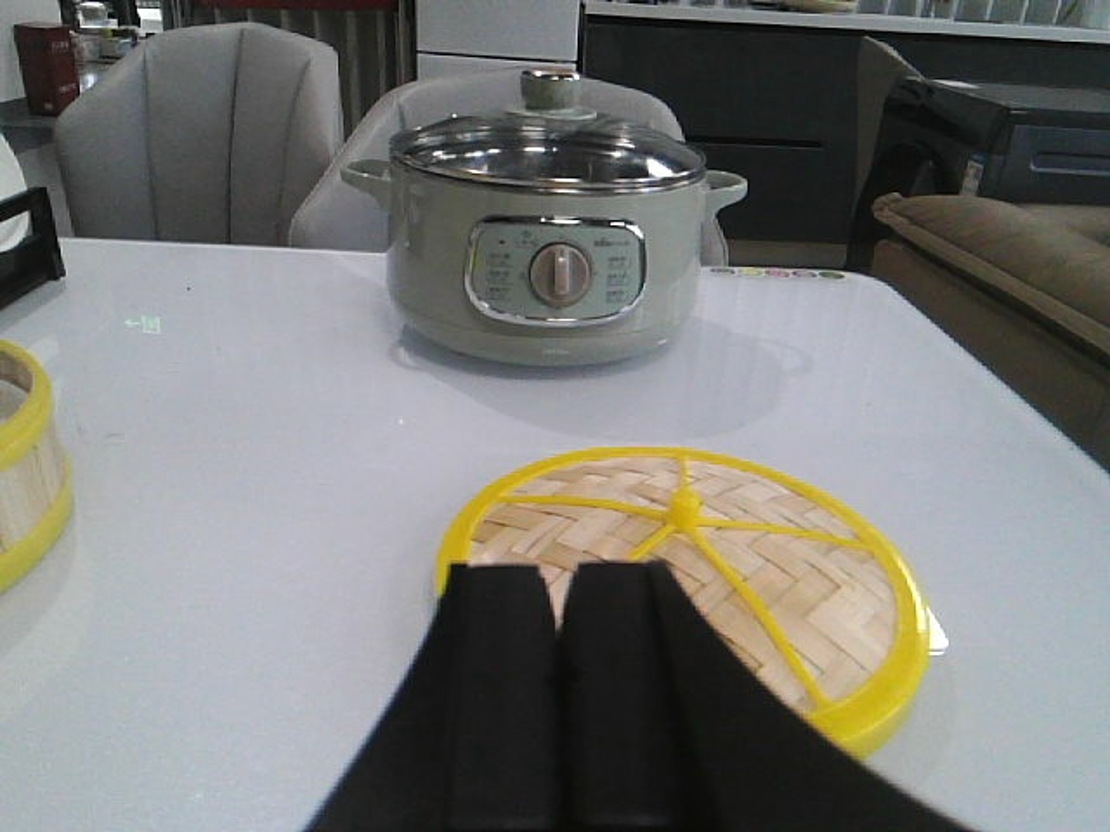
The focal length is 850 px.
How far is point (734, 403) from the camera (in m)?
0.603
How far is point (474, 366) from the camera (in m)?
0.632
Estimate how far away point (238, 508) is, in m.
0.453
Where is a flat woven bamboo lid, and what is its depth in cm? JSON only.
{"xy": [729, 555], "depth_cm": 37.4}
